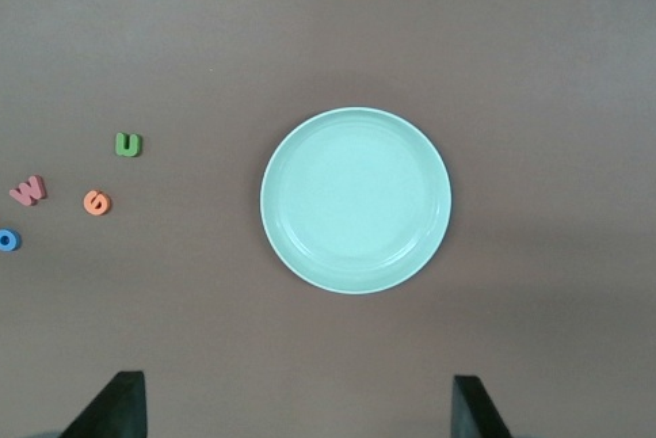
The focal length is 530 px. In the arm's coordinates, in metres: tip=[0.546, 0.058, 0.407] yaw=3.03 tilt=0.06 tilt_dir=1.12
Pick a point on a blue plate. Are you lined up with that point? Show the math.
Blue plate: pixel (357, 194)
Going straight down, the gripper lands at: (331, 188)
Offset right in the image ≈ 0.028 m
Offset up in the image ≈ -0.007 m
Image right, in the arm's axes = (cos(yaw), sin(yaw)) = (cos(3.03), sin(3.03)) = (-0.994, 0.111)
Image up, in the arm's axes = (-sin(yaw), cos(yaw)) = (-0.111, -0.994)
Move = offset right × image right + offset up × image up = 0.028 × (-0.994, 0.111) + (-0.007) × (-0.111, -0.994) = (-0.027, 0.010) m
Target = tip + move = (0.546, 0.058) + (-0.027, 0.010) = (0.519, 0.068) m
Distance to move = √((-0.027)² + 0.010²) = 0.029 m
Lined up (within 0.02 m)? 0.029 ≥ 0.02, so no
